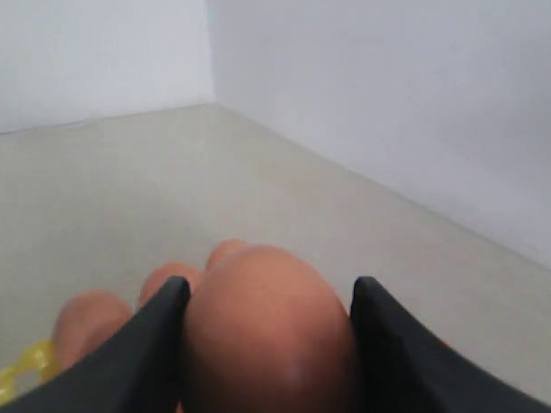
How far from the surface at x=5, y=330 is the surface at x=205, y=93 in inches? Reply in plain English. As the crow flies, the surface at x=205, y=93 to the surface at x=5, y=330 is 22.9 inches.
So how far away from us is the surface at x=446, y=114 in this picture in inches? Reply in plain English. The camera is separated from the surface at x=446, y=114 by 17.6 inches.
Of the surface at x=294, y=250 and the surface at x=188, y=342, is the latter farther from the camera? No.
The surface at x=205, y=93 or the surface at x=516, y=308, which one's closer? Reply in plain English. Looking at the surface at x=516, y=308 and the surface at x=205, y=93, what sits nearer the lens is the surface at x=516, y=308.
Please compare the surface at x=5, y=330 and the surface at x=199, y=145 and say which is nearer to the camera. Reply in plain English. Between the surface at x=5, y=330 and the surface at x=199, y=145, the lens is nearest to the surface at x=5, y=330.
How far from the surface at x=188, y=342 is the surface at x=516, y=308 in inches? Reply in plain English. The actual distance between the surface at x=516, y=308 and the surface at x=188, y=342 is close to 13.4 inches.
